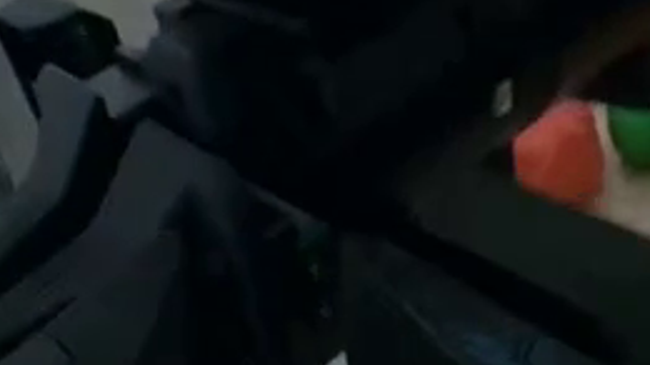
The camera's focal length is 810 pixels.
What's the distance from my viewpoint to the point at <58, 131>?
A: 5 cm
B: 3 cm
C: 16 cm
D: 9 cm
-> C
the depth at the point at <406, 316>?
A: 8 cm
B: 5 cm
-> A
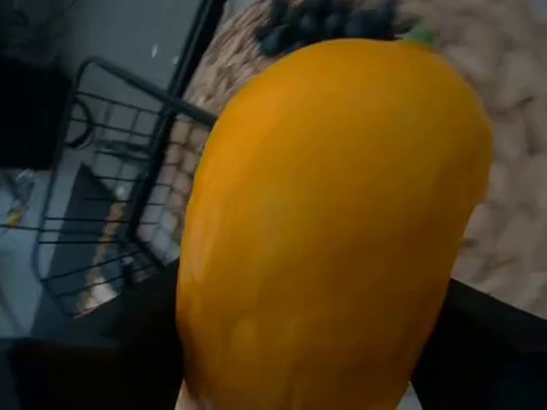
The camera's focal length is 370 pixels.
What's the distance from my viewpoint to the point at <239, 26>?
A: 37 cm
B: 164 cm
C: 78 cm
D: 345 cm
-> A
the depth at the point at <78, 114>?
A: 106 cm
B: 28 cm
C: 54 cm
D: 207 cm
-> D
